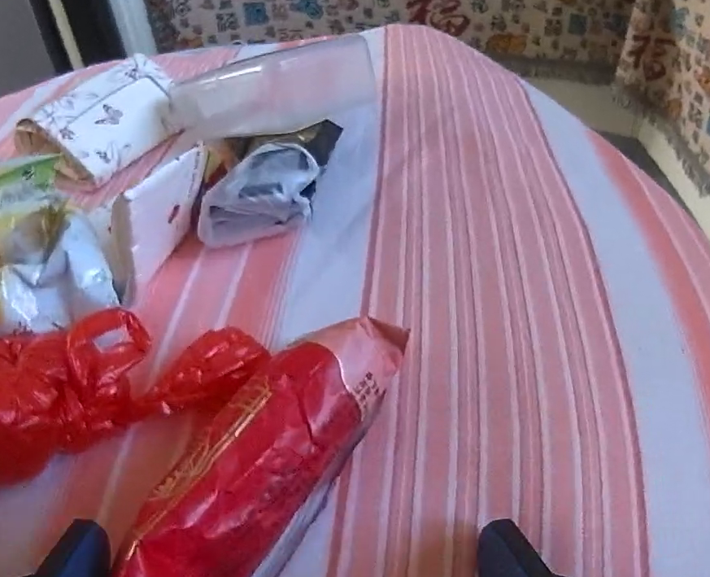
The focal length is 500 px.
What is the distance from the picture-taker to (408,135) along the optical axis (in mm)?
234

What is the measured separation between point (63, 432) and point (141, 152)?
0.165m

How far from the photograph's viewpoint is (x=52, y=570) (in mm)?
73

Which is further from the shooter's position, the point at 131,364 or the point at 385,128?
the point at 385,128

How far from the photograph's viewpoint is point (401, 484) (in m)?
0.118

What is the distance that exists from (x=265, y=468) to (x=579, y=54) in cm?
107.9

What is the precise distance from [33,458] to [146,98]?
19.8cm

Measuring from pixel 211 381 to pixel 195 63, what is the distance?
296mm

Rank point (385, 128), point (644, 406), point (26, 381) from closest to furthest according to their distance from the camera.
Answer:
1. point (26, 381)
2. point (644, 406)
3. point (385, 128)

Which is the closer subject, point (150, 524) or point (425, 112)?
point (150, 524)

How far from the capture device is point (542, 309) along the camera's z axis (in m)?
0.157

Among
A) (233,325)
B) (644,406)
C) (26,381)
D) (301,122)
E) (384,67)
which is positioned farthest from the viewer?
(384,67)

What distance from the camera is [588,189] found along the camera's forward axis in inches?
8.06

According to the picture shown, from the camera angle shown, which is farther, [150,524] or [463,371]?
[463,371]

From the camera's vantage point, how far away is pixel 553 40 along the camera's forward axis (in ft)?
2.869

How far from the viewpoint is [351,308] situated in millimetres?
159

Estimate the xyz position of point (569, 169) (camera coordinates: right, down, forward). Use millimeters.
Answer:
(100, -59, 216)

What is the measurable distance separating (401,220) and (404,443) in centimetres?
9.2

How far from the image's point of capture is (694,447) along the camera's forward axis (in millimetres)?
121

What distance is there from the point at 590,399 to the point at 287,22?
941 millimetres

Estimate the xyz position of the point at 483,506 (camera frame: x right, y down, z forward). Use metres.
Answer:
(0.033, 0.052, 0.113)

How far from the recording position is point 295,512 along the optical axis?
4.11 inches

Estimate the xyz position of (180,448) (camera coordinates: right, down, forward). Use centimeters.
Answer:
(-4.8, 4.3, 12.5)
